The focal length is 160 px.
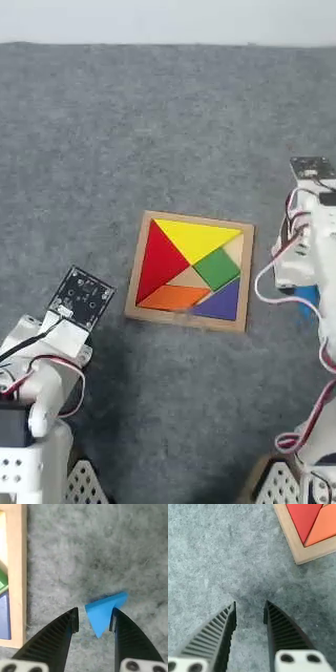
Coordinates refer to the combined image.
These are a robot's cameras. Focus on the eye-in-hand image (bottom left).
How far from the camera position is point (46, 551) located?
0.109 meters

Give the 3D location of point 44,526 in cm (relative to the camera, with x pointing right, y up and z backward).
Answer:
(-2.5, 3.9, -10.1)

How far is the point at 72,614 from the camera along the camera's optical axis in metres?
0.116

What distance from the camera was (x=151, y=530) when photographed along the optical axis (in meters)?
0.098

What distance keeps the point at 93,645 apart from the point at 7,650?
0.276 feet

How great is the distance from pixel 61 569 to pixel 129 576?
0.164ft

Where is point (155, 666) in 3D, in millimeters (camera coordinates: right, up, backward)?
(32, -35, -72)

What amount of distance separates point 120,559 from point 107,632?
0.220ft

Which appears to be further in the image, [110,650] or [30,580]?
[110,650]

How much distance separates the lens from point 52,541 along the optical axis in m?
0.105

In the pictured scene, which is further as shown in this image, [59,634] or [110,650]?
[110,650]

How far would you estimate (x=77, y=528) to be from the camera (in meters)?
0.101

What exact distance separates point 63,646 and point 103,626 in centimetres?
4.3

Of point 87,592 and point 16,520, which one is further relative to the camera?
point 87,592

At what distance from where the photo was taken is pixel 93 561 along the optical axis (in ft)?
0.363

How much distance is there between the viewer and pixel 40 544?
0.350 feet

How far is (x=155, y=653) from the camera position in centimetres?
8.1
